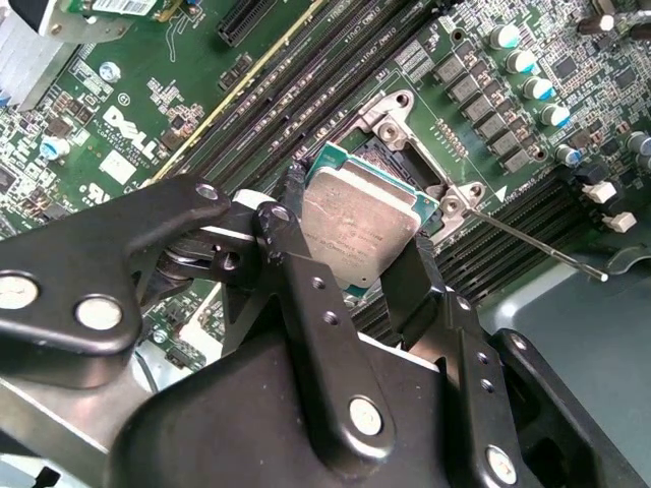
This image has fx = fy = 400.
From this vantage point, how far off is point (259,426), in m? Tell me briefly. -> Measured from the camera, point (259,426) is 0.061 meters away.
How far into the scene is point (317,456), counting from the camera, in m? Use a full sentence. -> Relative to the camera, point (317,456) sits at a depth of 0.061 meters.
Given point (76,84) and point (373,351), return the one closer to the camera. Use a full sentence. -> Point (76,84) and point (373,351) differ in depth, and the closer of them is point (373,351).
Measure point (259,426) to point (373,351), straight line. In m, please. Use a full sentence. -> The segment joining point (259,426) and point (373,351) has a length of 0.034 meters.
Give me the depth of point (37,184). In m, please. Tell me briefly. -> The camera's distance to point (37,184) comes out to 0.190 meters.
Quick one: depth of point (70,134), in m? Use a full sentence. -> From the viewpoint of this photo, point (70,134) is 0.180 meters away.
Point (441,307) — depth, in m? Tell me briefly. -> The z-distance from the camera to point (441,307) is 0.117 meters.
